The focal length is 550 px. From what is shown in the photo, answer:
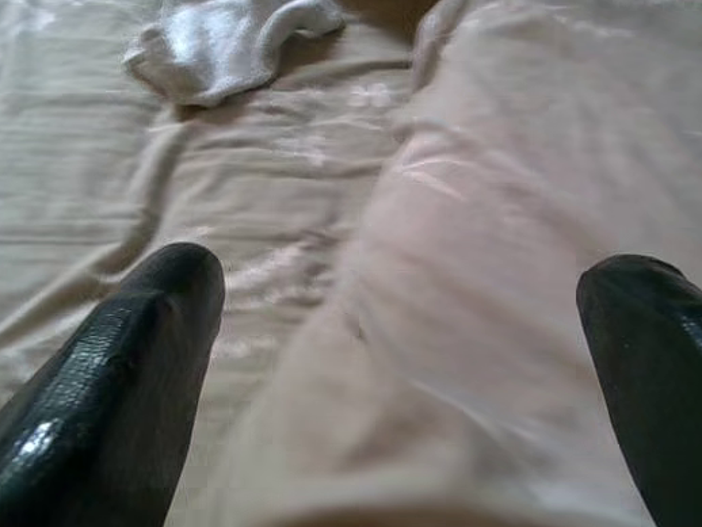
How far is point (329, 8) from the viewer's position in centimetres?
47.2

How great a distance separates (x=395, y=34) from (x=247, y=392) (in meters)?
0.341

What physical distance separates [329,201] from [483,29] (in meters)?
0.157

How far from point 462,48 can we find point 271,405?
274 millimetres

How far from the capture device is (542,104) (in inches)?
12.35

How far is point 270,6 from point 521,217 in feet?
1.007

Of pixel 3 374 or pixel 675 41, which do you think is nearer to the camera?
pixel 3 374

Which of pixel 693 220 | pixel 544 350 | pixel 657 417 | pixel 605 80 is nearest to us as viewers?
pixel 657 417

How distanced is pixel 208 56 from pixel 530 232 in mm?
300

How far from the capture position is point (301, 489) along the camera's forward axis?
0.182m

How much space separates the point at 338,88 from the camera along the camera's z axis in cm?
44.0

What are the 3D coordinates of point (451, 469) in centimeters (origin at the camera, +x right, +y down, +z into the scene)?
(3.3, 6.6, 17.5)

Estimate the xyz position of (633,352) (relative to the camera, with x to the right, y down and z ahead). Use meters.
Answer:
(0.043, 0.014, 0.082)

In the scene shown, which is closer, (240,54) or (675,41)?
(675,41)

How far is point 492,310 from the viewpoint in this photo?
22.5cm

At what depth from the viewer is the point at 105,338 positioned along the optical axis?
0.067 metres

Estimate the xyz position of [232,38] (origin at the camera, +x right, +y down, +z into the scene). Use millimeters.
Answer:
(-96, -183, 437)

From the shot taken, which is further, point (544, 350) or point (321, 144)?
point (321, 144)

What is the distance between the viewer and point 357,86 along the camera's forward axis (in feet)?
1.454

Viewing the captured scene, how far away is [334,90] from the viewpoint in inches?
17.27

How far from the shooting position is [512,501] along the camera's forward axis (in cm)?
17.2

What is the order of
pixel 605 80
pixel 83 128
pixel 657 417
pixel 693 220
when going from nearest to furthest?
1. pixel 657 417
2. pixel 693 220
3. pixel 605 80
4. pixel 83 128

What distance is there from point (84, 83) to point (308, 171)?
188 millimetres
